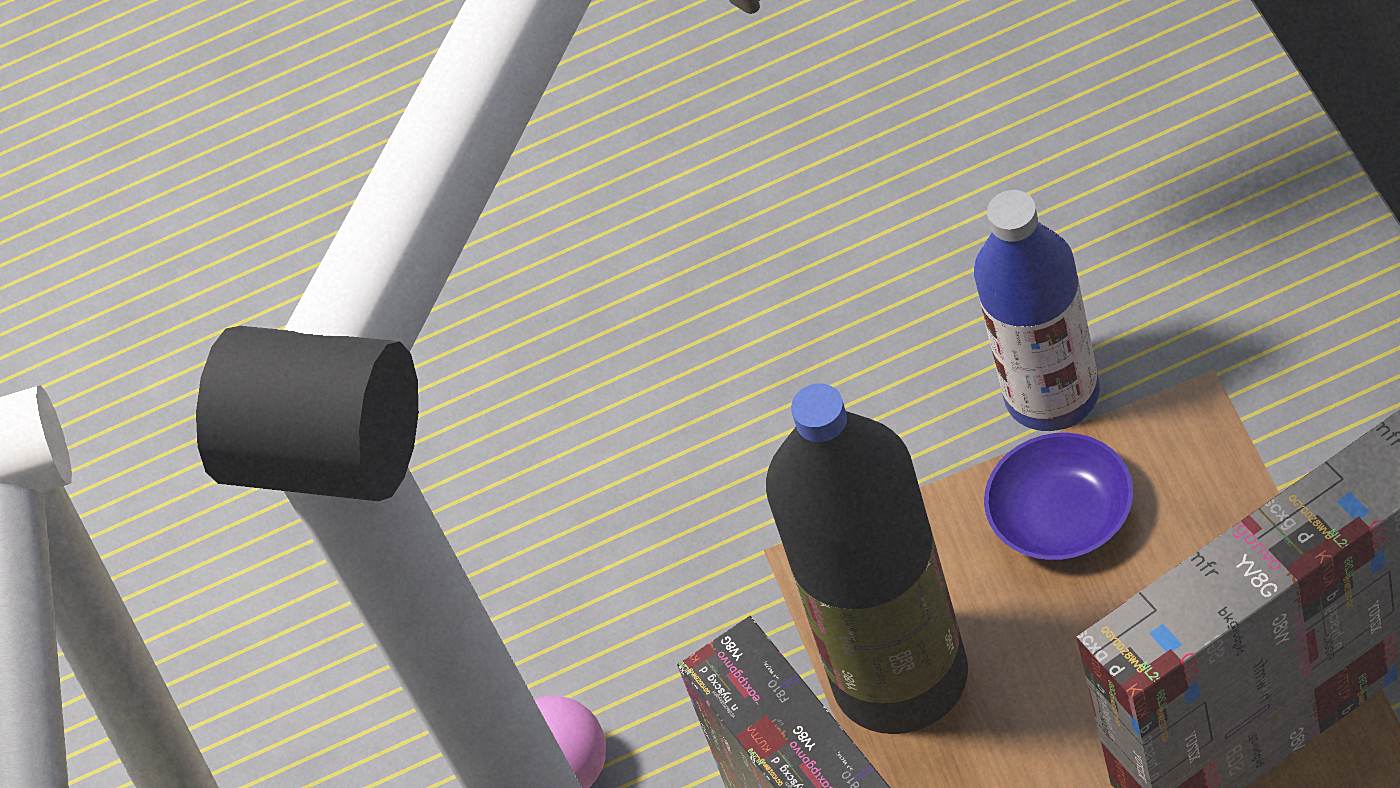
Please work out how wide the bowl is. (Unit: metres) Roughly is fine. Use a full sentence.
The bowl is roughly 0.1m across.
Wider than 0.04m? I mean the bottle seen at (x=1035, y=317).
Yes
